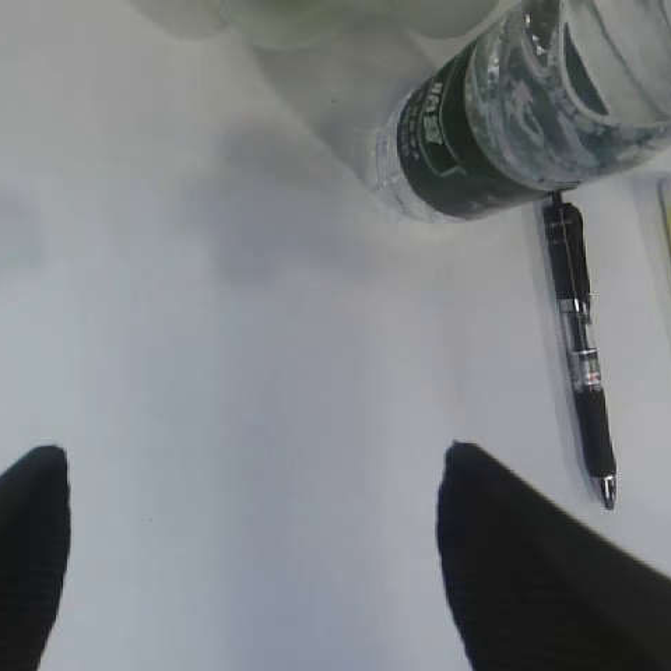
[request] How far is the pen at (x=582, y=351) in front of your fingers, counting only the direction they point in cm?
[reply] 18.0
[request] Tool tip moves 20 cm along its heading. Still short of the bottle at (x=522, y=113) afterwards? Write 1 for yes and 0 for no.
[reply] 0
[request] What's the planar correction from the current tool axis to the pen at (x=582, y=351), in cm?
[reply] 14.6 to the right, 5.3 down
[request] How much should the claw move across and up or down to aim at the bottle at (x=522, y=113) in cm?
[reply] 7.4 to the right, 5.6 up
